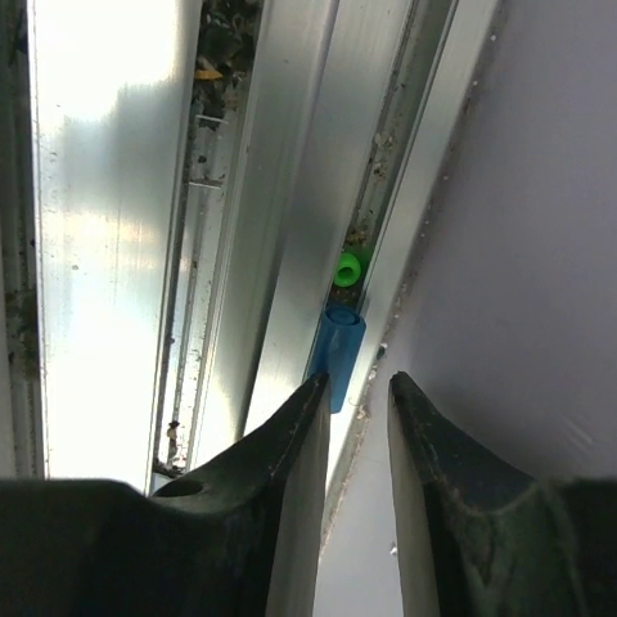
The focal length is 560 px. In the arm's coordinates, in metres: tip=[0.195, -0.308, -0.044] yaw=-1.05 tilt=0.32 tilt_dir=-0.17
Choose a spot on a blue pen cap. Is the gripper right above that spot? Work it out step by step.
Blue pen cap: pixel (336, 352)
Where the gripper would land: (352, 367)
Gap right in the picture ≈ -0.005 m
Gap up in the picture ≈ 0.006 m
Picture right, in the arm's axes = (cos(yaw), sin(yaw)) = (cos(-1.05), sin(-1.05)) = (0.498, -0.867)
Picture up, in the arm's axes = (-sin(yaw), cos(yaw)) = (0.867, 0.498)
Move = gap right × picture right + gap up × picture up = -0.005 × (0.498, -0.867) + 0.006 × (0.867, 0.498) = (0.003, 0.007) m
Target = tip + move = (0.195, -0.308) + (0.003, 0.007) = (0.198, -0.301) m
Distance to move = √(0.003² + 0.007²) = 0.008 m
Lined up (within 0.02 m)? 0.008 < 0.02, so yes
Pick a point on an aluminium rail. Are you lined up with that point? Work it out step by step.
Aluminium rail: pixel (118, 193)
Where the gripper would land: (352, 367)
Gap right in the picture ≈ -0.041 m
Gap up in the picture ≈ 0.066 m
Picture right, in the arm's axes = (cos(yaw), sin(yaw)) = (cos(-1.05), sin(-1.05)) = (0.498, -0.867)
Picture up, in the arm's axes = (-sin(yaw), cos(yaw)) = (0.867, 0.498)
Move = gap right × picture right + gap up × picture up = -0.041 × (0.498, -0.867) + 0.066 × (0.867, 0.498) = (0.037, 0.068) m
Target = tip + move = (0.195, -0.308) + (0.037, 0.068) = (0.232, -0.240) m
Distance to move = √(0.037² + 0.068²) = 0.077 m
Lined up (within 0.02 m)? 0.077 ≥ 0.02, so no
